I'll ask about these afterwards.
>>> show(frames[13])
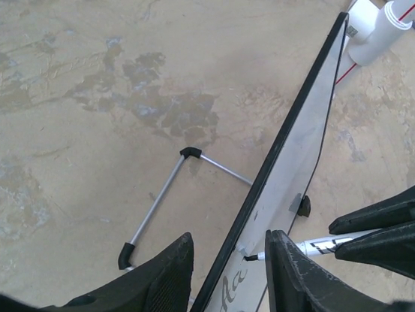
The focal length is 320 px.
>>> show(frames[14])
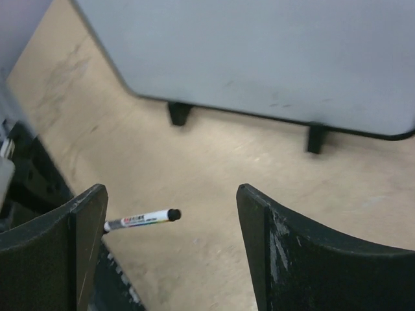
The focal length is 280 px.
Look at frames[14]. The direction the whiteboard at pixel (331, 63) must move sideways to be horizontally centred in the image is left.
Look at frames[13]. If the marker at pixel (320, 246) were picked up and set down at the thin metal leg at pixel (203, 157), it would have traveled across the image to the left.
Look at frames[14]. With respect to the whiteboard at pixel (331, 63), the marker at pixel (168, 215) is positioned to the left in the frame.
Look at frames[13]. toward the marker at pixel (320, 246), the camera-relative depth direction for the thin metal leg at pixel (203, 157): closer
